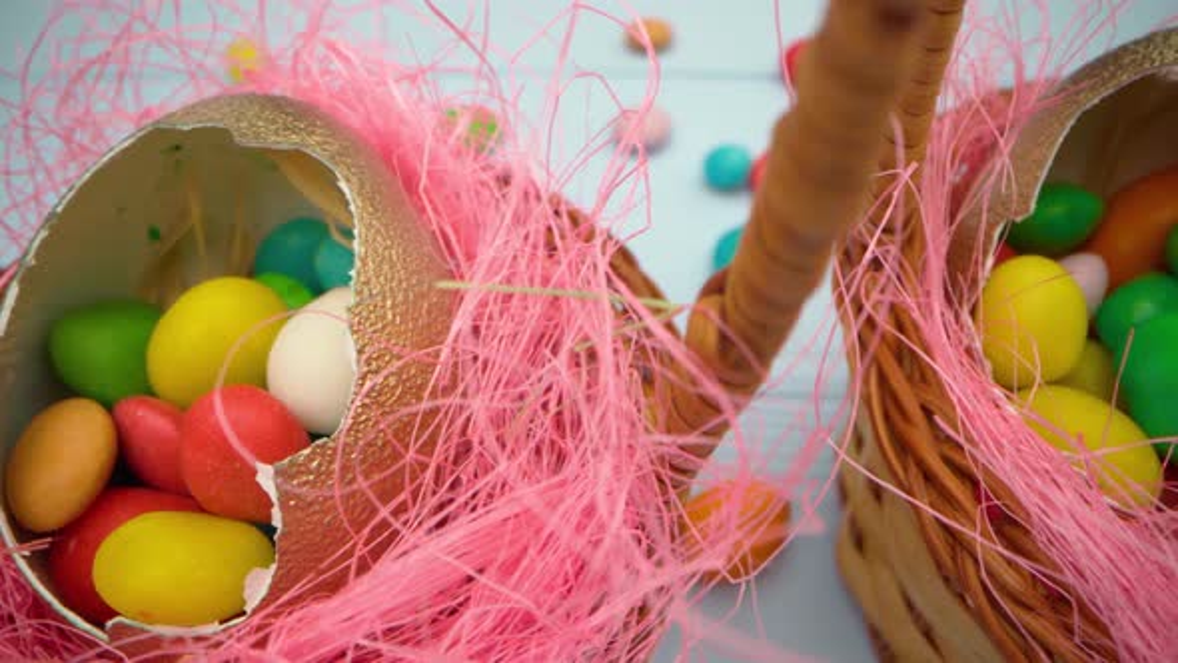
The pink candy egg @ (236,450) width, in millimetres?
13
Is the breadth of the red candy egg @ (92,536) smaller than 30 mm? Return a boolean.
true
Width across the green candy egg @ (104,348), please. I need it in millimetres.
11
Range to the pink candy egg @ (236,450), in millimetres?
109
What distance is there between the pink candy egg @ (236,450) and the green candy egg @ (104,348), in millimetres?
25
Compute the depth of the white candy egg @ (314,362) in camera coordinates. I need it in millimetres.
115
